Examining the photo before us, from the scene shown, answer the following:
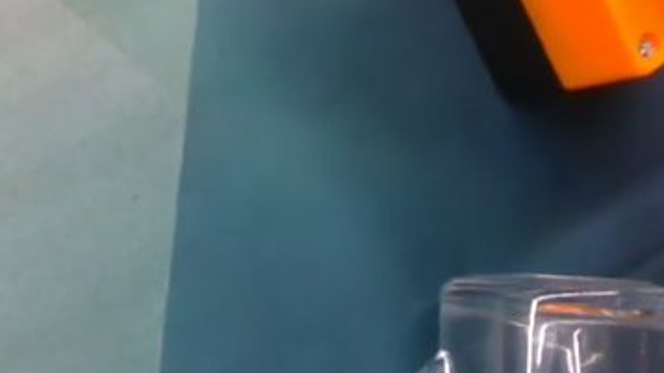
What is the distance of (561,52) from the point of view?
266 millimetres

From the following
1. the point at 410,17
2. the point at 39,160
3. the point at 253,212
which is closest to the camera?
the point at 39,160

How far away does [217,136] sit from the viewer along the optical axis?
256 mm

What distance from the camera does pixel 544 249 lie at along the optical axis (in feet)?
1.00

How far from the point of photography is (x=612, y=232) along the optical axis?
1.043 ft

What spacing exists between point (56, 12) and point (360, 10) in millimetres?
95

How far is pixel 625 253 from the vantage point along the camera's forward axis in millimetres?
320

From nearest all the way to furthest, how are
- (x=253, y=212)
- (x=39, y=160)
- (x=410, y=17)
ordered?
1. (x=39, y=160)
2. (x=253, y=212)
3. (x=410, y=17)

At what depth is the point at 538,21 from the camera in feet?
0.87

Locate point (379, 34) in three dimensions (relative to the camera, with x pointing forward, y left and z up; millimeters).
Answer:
(280, -16, 50)

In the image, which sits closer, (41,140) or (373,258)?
(41,140)

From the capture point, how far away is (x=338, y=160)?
0.894 ft

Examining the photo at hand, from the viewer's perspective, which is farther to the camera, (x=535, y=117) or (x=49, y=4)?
(x=535, y=117)

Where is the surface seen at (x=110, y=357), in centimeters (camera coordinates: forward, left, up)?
(24.1, 6.4, -5.0)

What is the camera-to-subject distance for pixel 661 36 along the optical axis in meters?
0.25

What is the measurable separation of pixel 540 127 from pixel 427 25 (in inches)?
2.26

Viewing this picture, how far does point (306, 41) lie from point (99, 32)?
64 millimetres

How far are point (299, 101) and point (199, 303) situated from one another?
0.07 meters

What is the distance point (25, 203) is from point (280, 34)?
0.09m

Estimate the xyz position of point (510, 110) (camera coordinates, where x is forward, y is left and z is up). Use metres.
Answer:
(0.301, -0.064, 0.027)

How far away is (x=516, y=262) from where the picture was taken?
300 mm

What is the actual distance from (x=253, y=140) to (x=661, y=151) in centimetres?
16.6
